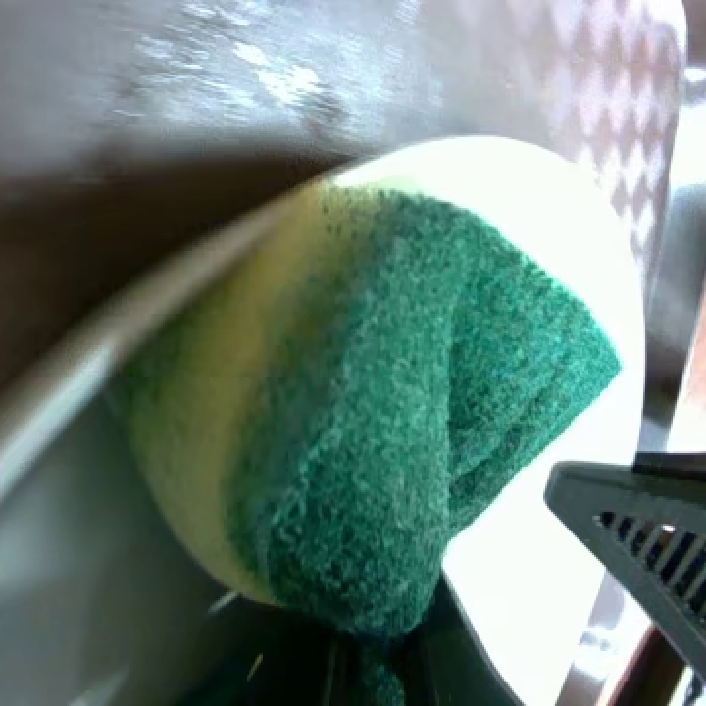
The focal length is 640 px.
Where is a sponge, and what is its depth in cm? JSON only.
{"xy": [401, 432], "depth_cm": 7.3}
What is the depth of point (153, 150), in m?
0.07
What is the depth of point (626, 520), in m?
0.17
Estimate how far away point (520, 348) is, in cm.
8.8
